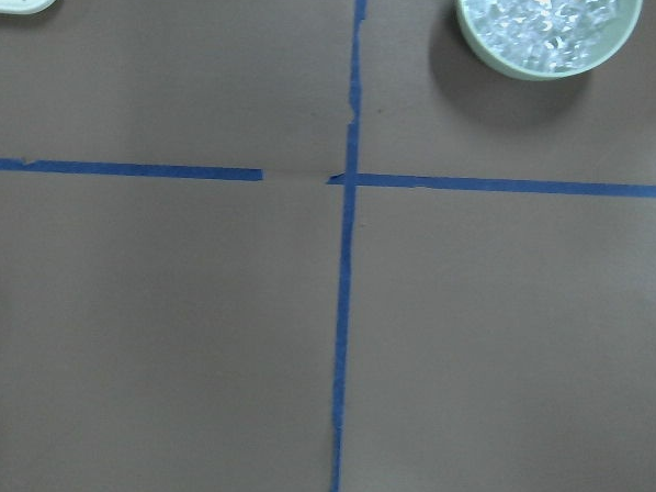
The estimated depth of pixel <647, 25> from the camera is 41.9 centimeters.
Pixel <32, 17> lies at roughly 41.1 centimeters from the camera.
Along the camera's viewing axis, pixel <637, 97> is 41.8 centimeters out.
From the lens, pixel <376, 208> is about 41.4 centimeters away.
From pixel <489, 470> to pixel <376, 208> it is 23.2 centimeters.
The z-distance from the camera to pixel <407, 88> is 41.5 centimeters.
